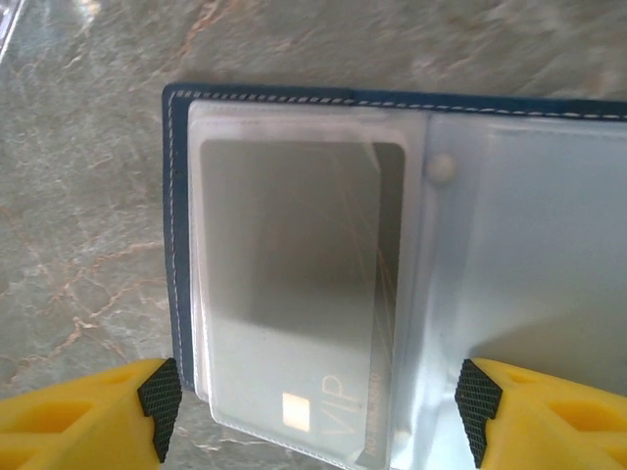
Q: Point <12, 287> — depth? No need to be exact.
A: 18 centimeters.
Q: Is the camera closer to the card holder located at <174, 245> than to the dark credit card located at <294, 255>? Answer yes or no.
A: No.
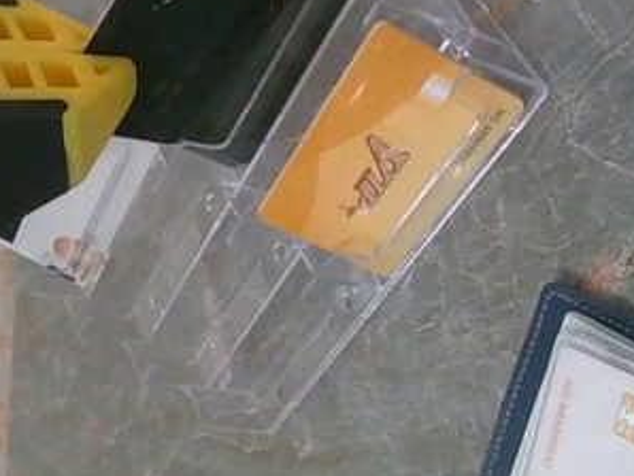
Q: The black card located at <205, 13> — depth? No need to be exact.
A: 25 centimeters.
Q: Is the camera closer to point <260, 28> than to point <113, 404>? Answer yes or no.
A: Yes.
